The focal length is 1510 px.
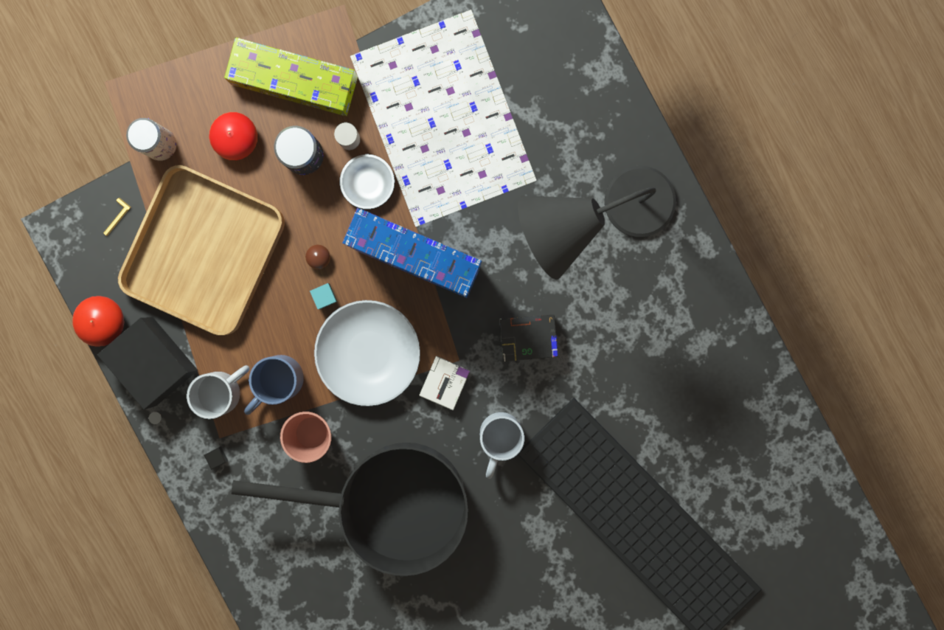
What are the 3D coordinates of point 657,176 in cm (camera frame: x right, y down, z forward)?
(29.9, -22.3, 244.3)

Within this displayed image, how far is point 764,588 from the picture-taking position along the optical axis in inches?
96.92

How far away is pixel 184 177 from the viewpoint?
8.063 feet

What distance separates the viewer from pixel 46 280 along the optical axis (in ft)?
10.175

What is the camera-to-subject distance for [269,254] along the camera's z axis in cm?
243.2

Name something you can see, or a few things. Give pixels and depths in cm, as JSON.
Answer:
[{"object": "hex key", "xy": [119, 216], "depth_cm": 245.4}, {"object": "can", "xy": [299, 150], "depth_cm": 233.9}]

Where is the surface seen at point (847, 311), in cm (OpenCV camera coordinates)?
(76.8, -0.7, 310.2)

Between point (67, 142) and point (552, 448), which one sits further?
point (67, 142)

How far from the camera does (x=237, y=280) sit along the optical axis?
8.064ft

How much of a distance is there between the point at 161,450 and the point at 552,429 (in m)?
0.635

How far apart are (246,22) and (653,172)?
1067mm

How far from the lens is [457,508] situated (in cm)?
245.7

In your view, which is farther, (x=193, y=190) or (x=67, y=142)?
(x=67, y=142)

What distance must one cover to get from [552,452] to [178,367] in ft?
2.004

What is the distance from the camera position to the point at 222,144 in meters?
2.395

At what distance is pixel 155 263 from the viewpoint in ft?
8.064

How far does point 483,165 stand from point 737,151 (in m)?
0.833
